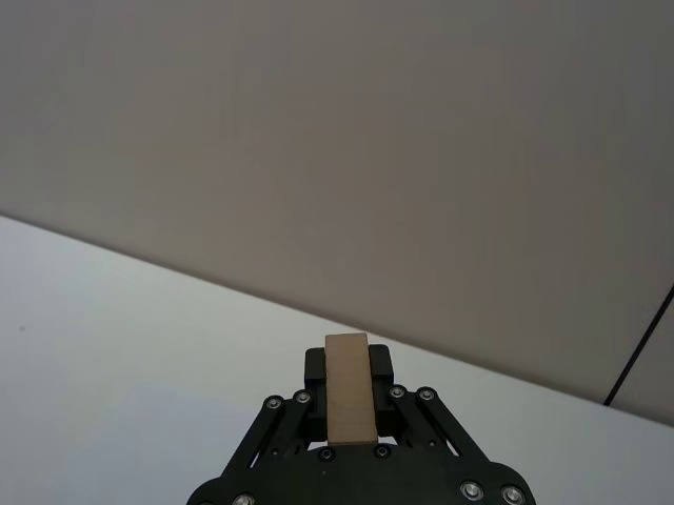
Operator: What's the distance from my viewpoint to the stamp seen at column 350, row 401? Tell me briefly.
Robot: Close to 5.7 in.
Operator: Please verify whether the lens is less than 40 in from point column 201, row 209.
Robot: yes
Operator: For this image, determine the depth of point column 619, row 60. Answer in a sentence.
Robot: It's 11.8 in away.
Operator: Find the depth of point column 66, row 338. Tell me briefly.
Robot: Looks like 14.1 in.
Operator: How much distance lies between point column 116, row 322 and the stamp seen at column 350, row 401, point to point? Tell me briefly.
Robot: roughly 12.5 in
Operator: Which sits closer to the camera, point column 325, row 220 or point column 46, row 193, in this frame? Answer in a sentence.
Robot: That's point column 325, row 220.
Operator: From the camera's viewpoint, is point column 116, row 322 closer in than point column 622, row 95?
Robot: no
